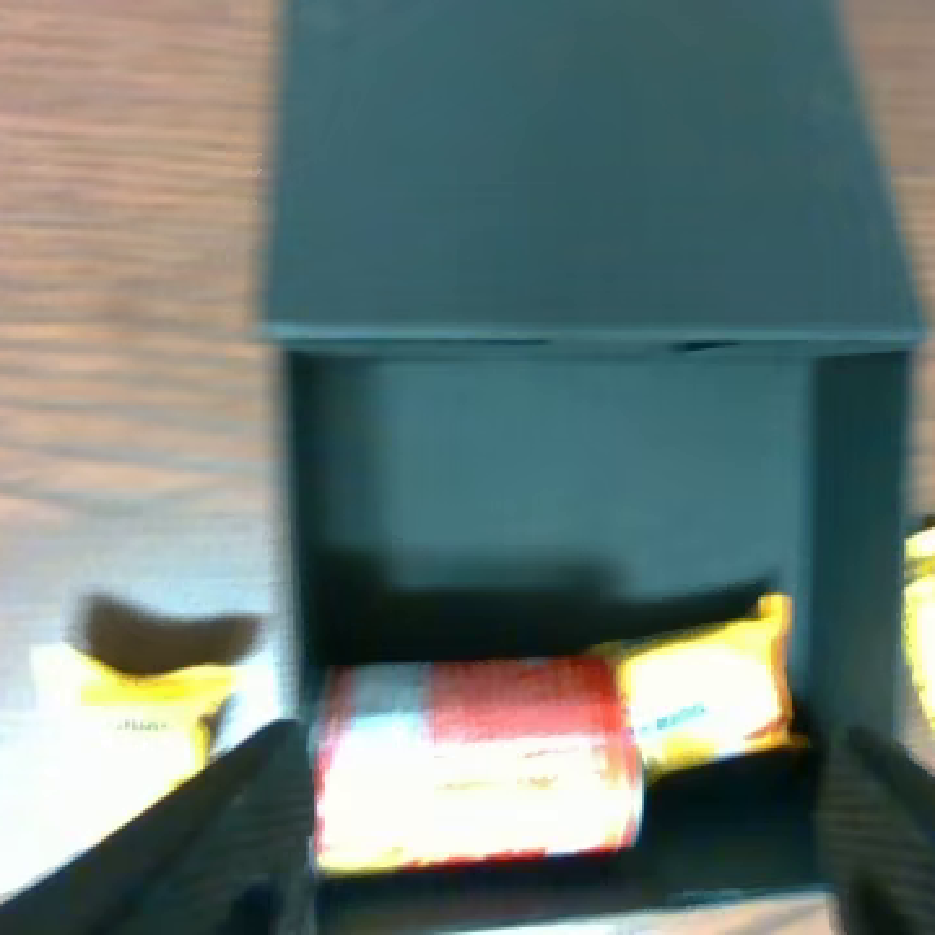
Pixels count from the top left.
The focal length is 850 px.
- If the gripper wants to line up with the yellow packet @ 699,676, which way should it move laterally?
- right
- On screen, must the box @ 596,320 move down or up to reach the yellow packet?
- down
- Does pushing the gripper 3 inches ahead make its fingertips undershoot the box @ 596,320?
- yes
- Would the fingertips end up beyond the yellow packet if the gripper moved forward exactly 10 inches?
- yes
